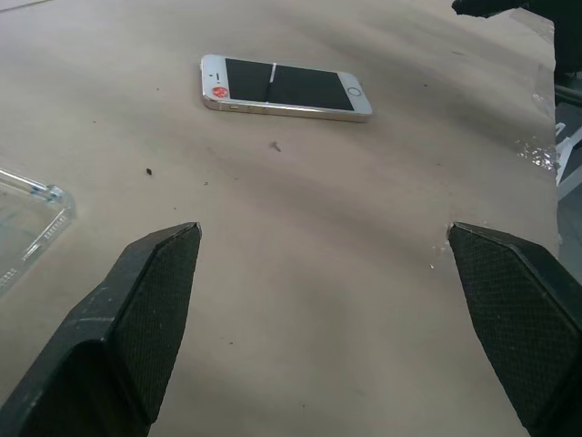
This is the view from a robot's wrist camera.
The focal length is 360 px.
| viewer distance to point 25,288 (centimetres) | 12.3 |
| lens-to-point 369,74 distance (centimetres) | 29.8 |
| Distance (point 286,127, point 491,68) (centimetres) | 28.2 |
